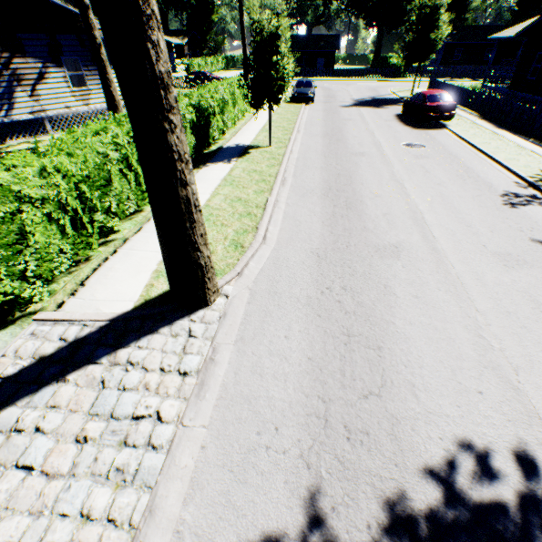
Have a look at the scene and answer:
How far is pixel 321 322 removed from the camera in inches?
203

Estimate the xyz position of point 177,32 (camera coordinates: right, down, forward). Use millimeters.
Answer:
(-18900, -48097, 59098)

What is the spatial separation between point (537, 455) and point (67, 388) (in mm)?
6159

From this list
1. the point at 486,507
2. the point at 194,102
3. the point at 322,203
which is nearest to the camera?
the point at 486,507

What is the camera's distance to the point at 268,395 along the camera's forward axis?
4.09m

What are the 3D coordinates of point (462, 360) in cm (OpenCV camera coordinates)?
(299, 140, 451)

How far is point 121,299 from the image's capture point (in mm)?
5602

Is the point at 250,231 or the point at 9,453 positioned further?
the point at 250,231

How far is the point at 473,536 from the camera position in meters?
2.89

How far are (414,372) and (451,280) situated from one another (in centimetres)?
272

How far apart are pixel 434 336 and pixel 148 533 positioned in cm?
470

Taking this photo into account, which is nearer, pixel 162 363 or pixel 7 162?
pixel 162 363

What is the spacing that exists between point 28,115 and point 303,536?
21.2 meters

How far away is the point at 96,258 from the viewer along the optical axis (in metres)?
6.71

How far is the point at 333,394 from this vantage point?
409 centimetres

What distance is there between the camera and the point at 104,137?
7288 mm

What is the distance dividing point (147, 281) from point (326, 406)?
421cm

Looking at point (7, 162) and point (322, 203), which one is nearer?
point (7, 162)

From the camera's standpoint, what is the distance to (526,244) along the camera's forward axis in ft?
23.4

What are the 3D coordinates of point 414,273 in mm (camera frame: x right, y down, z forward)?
(3093, 62, 6266)

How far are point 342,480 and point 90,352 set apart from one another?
161 inches

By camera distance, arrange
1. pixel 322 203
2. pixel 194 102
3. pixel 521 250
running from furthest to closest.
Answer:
pixel 194 102, pixel 322 203, pixel 521 250

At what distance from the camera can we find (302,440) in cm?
361
